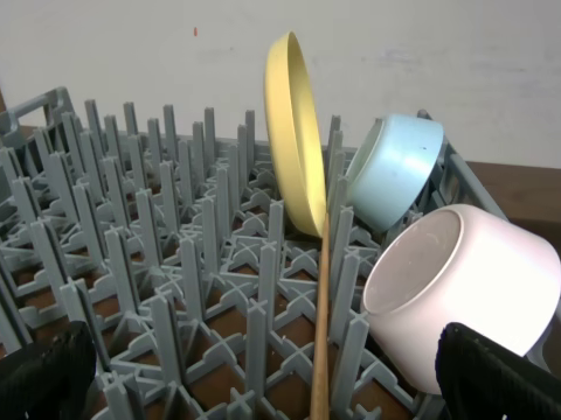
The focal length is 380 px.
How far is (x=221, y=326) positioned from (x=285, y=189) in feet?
0.390

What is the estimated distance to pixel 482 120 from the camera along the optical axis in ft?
1.897

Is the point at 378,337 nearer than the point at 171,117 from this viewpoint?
Yes

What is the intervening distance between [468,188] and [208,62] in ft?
1.323

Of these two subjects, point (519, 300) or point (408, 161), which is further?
point (408, 161)

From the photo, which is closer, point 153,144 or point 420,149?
point 420,149

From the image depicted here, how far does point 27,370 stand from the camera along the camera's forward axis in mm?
67

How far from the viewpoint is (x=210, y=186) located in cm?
45.7

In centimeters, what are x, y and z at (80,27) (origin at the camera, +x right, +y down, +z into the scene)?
(-29.4, -26.8, 53.7)

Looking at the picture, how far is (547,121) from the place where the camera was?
57.5 centimetres

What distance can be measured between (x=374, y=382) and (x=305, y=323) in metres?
0.067

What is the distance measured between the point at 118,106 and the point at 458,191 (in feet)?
1.671

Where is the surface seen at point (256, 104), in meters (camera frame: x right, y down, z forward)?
(-0.038, -0.162, 0.582)

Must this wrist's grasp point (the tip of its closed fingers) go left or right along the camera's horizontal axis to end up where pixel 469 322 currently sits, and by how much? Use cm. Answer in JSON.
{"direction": "right", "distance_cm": 10.1}

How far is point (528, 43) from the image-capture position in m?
0.521

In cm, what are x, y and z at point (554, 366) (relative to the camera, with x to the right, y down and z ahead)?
(14.7, 8.4, 20.9)

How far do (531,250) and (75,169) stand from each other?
47.9 cm

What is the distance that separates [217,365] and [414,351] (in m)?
0.133

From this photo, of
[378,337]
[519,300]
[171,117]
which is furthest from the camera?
[171,117]

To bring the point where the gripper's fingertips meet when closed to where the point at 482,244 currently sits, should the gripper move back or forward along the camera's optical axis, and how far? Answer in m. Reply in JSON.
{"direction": "forward", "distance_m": 0.110}

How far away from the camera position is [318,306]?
28.0 centimetres

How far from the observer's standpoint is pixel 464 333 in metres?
0.088

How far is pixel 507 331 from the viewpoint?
18.9cm

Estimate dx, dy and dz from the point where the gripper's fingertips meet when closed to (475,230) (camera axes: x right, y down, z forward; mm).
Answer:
(111, -23, 116)

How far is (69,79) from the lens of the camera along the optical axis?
577 millimetres

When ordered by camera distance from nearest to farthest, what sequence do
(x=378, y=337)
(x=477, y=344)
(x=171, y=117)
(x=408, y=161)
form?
1. (x=477, y=344)
2. (x=378, y=337)
3. (x=408, y=161)
4. (x=171, y=117)

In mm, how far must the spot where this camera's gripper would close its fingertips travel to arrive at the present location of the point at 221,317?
220
